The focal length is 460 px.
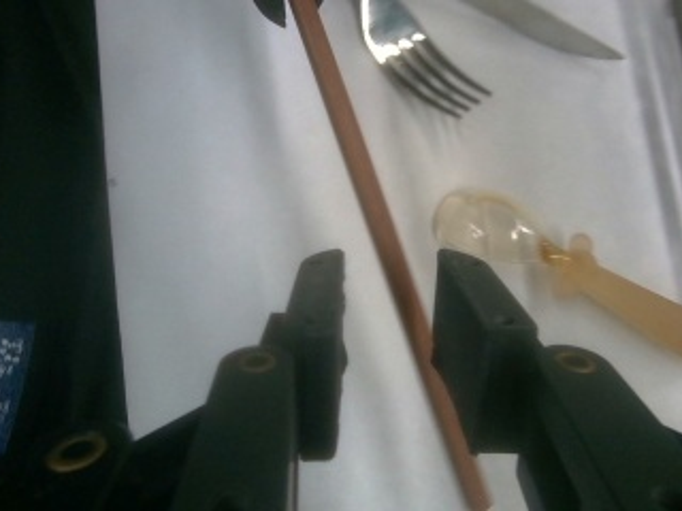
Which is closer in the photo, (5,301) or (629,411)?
(629,411)

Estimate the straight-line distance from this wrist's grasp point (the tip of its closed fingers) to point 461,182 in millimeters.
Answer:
88

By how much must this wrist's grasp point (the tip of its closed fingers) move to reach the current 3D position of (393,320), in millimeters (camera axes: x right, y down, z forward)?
(9, 16, 63)

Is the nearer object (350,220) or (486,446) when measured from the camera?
(486,446)

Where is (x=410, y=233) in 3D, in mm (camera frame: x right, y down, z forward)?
(27, -9, 179)

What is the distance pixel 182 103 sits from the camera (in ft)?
0.578

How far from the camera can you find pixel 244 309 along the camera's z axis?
0.171 metres

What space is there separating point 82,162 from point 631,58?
9.25 inches

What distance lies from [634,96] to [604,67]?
0.018 m

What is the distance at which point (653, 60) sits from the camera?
195 mm

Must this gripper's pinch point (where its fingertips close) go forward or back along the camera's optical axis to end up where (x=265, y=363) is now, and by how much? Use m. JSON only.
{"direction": "back", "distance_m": 0.040}

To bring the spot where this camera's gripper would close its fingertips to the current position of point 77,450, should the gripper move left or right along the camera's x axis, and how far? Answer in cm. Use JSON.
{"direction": "left", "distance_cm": 4.4}

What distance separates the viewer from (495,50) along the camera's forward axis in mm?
190

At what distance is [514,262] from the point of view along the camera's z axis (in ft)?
0.595

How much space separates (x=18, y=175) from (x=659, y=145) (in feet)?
0.870

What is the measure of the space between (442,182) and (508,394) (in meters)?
0.119

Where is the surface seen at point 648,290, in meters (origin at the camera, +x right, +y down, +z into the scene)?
(0.115, 0.013, 0.170)

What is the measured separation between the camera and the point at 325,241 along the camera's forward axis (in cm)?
17.6

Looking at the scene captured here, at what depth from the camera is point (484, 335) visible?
7.4cm

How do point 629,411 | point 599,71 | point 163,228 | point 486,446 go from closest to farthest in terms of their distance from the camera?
point 629,411, point 486,446, point 163,228, point 599,71

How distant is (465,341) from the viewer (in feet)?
0.275

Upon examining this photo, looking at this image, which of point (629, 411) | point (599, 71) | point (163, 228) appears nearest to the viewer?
point (629, 411)

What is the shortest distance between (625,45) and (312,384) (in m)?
0.205

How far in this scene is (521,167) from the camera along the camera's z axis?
0.185 meters

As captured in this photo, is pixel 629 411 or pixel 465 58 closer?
pixel 629 411

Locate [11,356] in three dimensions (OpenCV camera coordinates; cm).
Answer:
(-12.9, 4.0, 18.2)

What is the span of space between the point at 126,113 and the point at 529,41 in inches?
6.46
